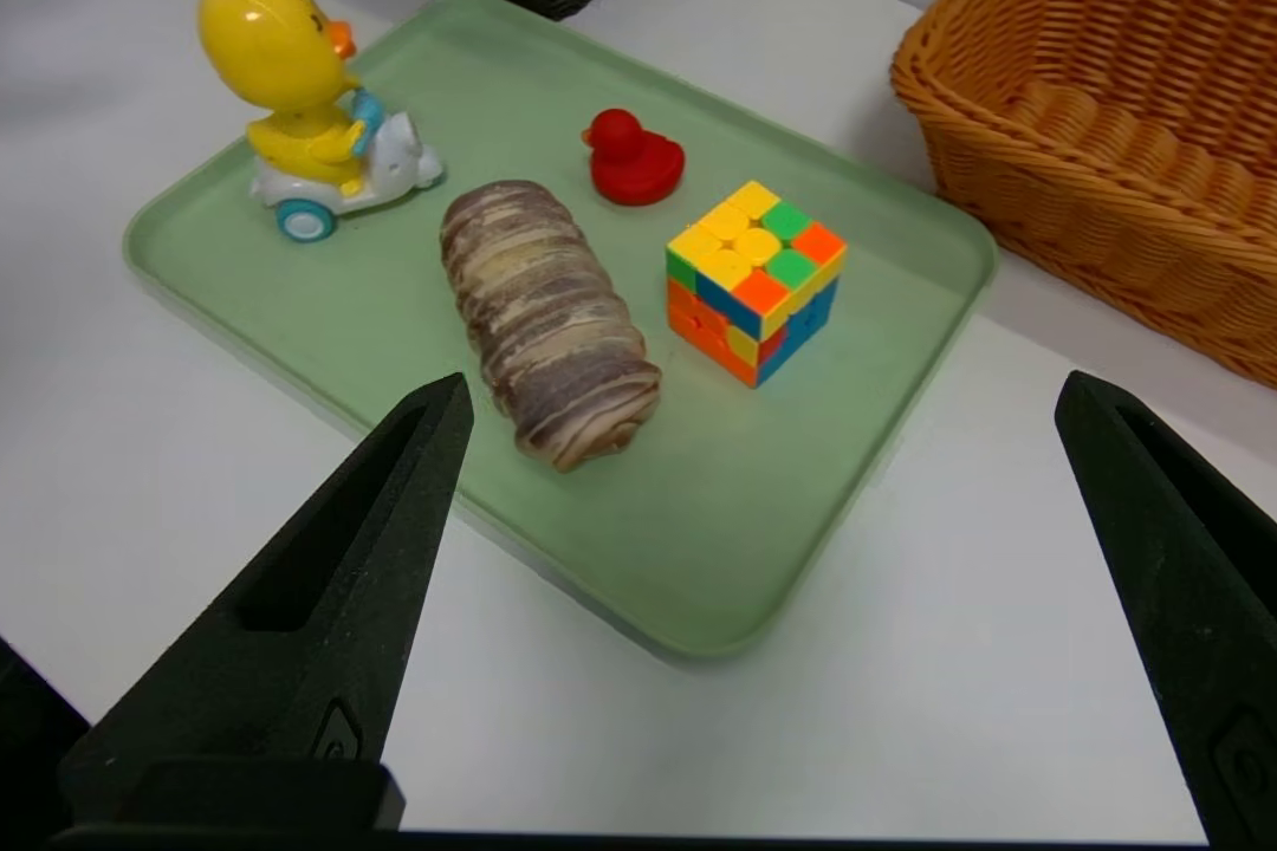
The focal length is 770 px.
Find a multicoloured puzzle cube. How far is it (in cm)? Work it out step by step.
Pixel: (754, 258)
Endpoints: (699, 347), (801, 211)
Size in the image = sqrt((801 - 699)**2 + (347 - 211)**2) = 170 px
Real size ~ 7.5 cm
Depth = focal length * real size / size in the image = 770 * 7.5 / 170 = 34.0 cm
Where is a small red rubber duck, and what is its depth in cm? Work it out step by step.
Pixel: (639, 157)
Endpoints: (584, 132), (672, 191)
Size in the image = sqrt((672 - 584)**2 + (191 - 132)**2) = 106 px
Real size ~ 5.2 cm
Depth = focal length * real size / size in the image = 770 * 5.2 / 106 = 37.8 cm
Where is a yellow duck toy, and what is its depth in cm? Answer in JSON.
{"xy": [271, 39], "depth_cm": 30.8}
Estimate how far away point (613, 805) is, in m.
0.27
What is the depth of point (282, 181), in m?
0.37
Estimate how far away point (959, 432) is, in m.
0.34
